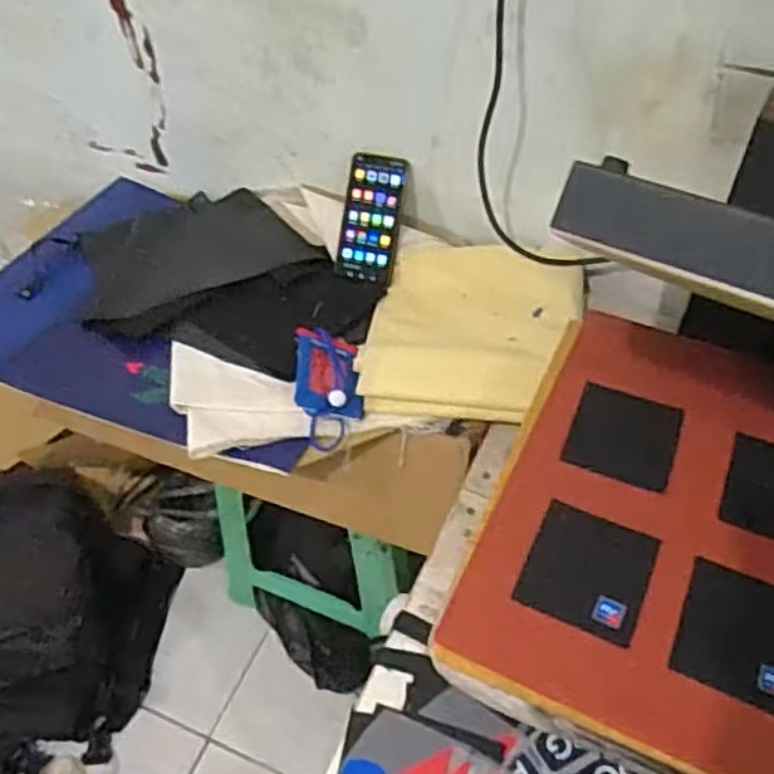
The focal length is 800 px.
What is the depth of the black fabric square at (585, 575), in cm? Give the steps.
Endpoints: (529, 549), (646, 594)
Physical span ≈ 9.5 cm
Apparent span = √((646 − 529)² + (594 − 549)²) = 125 px
Depth = focal length × physical span / apparent span = 800 × 9.5 / 125 = 60.8 cm
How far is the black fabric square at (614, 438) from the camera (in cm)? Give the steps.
Endpoints: (571, 423), (675, 454)
Physical span ≈ 9.4 cm
Apparent span = √((675 − 571)² + (454 − 423)²) = 109 px
Depth = focal length × physical span / apparent span = 800 × 9.4 / 109 = 69.0 cm
